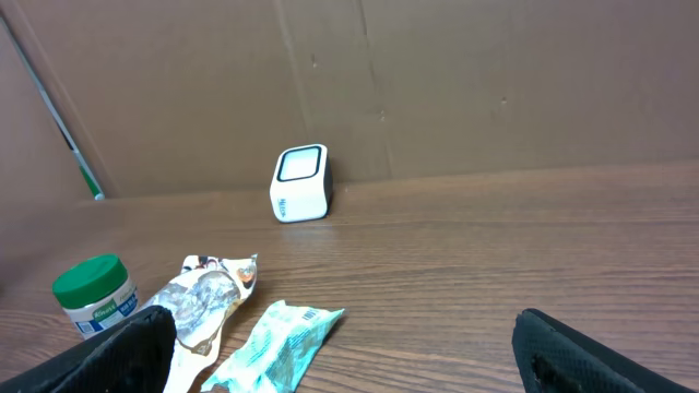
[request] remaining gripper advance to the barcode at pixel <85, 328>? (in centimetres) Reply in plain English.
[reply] The approach-axis offset between the TCP and the barcode at pixel <85, 328> is 21.0 cm.
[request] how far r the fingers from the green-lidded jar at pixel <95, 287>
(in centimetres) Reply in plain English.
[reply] The straight-line distance between the gripper tips and the green-lidded jar at pixel <95, 287> is 38.4 cm.
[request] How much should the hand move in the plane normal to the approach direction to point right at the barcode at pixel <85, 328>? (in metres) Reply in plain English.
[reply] To center the barcode at pixel <85, 328> on the tool axis, the gripper moves 0.282 m to the left and 0.216 m down.
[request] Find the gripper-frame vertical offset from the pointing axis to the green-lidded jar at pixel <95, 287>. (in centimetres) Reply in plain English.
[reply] The TCP, moving up or down in the gripper's own frame to center on the green-lidded jar at pixel <95, 287>, needs to go 17.0 cm down.
